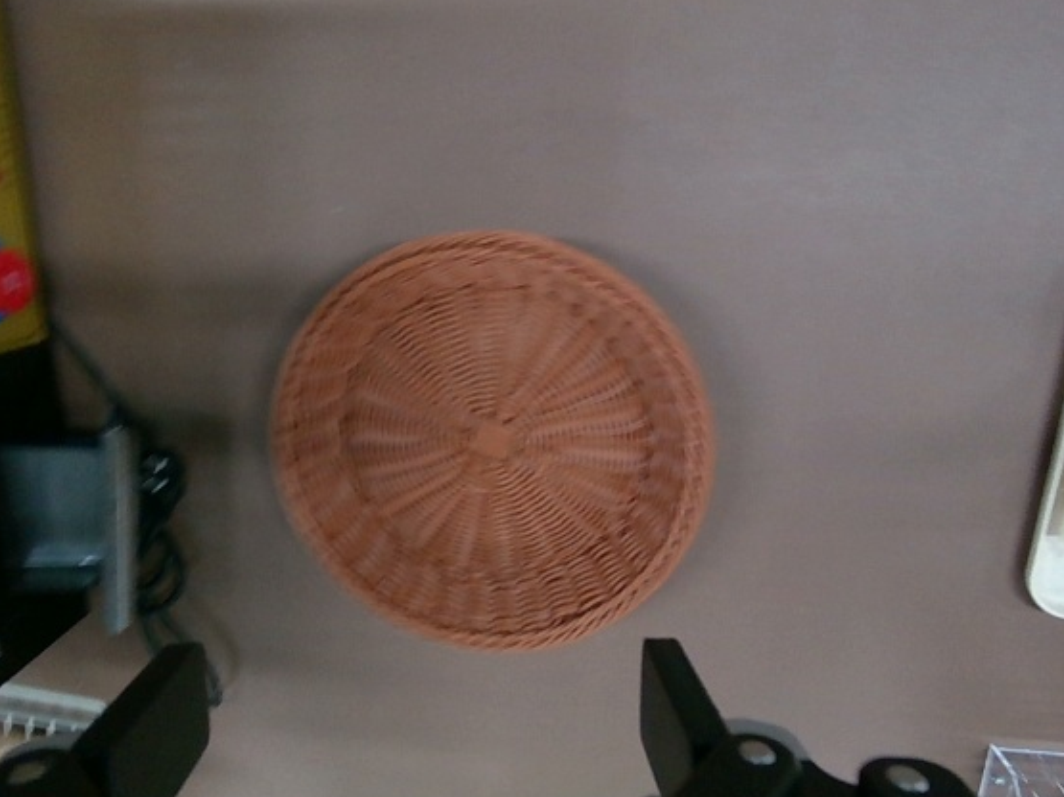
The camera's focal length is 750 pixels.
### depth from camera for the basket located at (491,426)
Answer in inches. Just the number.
20.9

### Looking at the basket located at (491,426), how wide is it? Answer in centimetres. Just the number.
29.2

